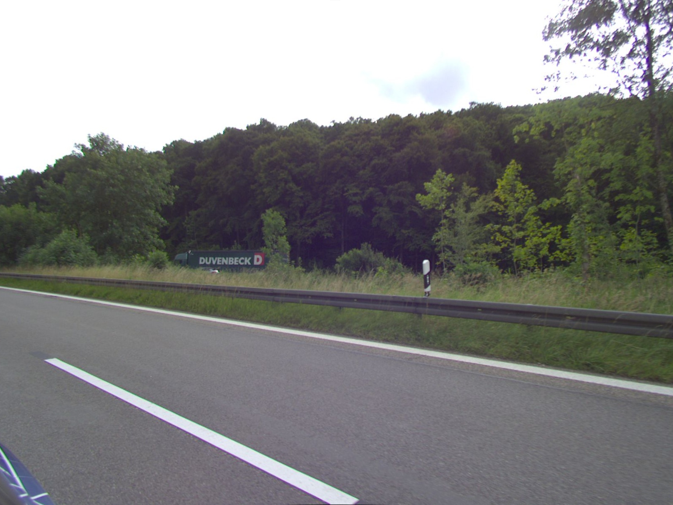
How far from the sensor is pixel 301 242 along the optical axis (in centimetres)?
7659

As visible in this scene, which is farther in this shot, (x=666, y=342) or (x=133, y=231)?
(x=133, y=231)

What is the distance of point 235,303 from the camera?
35.3 ft

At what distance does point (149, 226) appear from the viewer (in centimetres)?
3644

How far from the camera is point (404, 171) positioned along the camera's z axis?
7062 cm

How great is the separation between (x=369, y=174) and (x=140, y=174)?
45.0m

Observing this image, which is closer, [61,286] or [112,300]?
[112,300]

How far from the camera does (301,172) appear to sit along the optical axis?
78876mm

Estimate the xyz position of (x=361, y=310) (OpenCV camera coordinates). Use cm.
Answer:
(52, 120, 891)

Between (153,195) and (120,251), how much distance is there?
593 centimetres

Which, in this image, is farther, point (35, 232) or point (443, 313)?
point (35, 232)

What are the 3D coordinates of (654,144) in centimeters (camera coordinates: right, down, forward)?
(1395, -460, 1832)

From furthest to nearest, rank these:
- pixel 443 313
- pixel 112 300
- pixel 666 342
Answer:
pixel 112 300, pixel 443 313, pixel 666 342

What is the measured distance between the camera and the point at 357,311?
900 centimetres

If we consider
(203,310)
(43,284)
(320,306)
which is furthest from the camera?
(43,284)

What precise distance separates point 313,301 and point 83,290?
43.1ft

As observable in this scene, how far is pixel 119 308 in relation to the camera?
13.0m

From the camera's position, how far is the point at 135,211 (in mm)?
36938

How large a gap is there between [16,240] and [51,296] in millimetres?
23056

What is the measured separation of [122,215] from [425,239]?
4737cm

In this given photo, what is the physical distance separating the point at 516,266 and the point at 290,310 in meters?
14.0

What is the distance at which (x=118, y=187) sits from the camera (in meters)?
39.1

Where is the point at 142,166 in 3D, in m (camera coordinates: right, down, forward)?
(-16.55, -7.15, 35.88)
